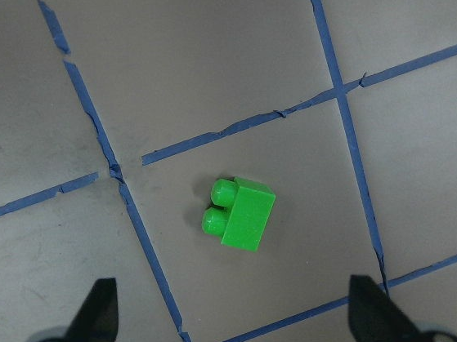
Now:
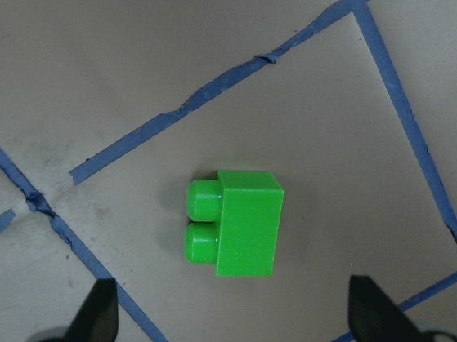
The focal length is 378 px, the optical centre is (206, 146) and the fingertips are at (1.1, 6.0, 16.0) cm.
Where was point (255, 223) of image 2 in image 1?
[253, 213]
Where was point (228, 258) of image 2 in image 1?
[231, 233]
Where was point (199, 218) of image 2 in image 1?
[220, 203]
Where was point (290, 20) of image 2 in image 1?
[299, 94]
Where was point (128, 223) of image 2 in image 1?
[169, 198]
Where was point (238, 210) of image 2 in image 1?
[245, 202]
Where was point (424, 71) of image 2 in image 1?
[374, 142]
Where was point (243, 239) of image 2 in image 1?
[244, 222]
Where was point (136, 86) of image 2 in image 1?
[199, 112]
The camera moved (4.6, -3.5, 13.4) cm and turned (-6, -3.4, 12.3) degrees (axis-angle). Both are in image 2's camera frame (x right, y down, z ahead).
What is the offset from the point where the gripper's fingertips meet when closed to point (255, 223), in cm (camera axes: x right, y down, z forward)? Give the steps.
Match in image 1: (253, 213)
Lens distortion: small
Corrected for the turn = (253, 213) rotated by (6, 3.4, -12.3) degrees = (284, 160)
Disparity in y = 160 − 223 = -63 px
Pixels from centre = 160 − 146 = 14 px
Depth = (focal length × move down − pixels from centre × move ahead) / disparity = (378 × (-3.5) − 14 × 13.4) / (-63) = (-1323 − 187.6) / (-63) = -1510.6 / (-63) = 24.0 cm
Right of the camera = (x − centre x) × depth / focal length = (255 − 206) × 24.0 / 378 = 3.1 cm
Down from the camera = (y − centre y) × depth / focal length = (223 − 146) × 24.0 / 378 = 4.9 cm
From the fingertips = (right, down, depth) − fingertips = (3.1, 4.9, 24.0) − (1.1, 6.0, 16.0) = (2.0, -1.1, 8.0) cm
Between the fingers? no
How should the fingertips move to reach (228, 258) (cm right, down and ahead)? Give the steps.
Match in image 1: (231, 233)
Lens distortion: small
Corrected for the turn = (231, 233) rotated by (6, 3.4, -12.3) degrees = (266, 183)
Disparity in y = 183 − 258 = -75 px
Pixels from centre = 183 − 146 = 37 px
Depth = (focal length × move down − pixels from centre × move ahead) / disparity = (378 × (-3.5) − 37 × 13.4) / (-75) = (-1323 − 495.8) / (-75) = -1818.8 / (-75) = 24.3 cm
Right of the camera = (x − centre x) × depth / focal length = (228 − 206) × 24.3 / 378 = 1.4 cm
Down from the camera = (y − centre y) × depth / focal length = (258 − 146) × 24.3 / 378 = 7.2 cm
From the fingertips = (right, down, depth) − fingertips = (1.4, 7.2, 24.3) − (1.1, 6.0, 16.0) = (0.3, 1.2, 8.3) cm
Between the fingers? no
